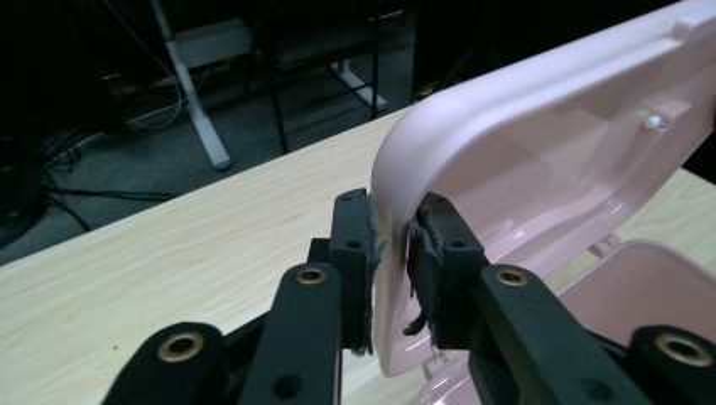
Work out how far the point at (58, 265) is from the camera's viewpoint. Report lengths in centimeters. A rough figure will do.
That's 40 centimeters.
Range to the point at (257, 260) (centimeters)? A rough figure will do.
Depth: 40 centimeters.
I'm wondering how far the point at (684, 299) is from the point at (223, 154). Report lengths in centimeters. A rough figure will do.
I'd say 148 centimeters.
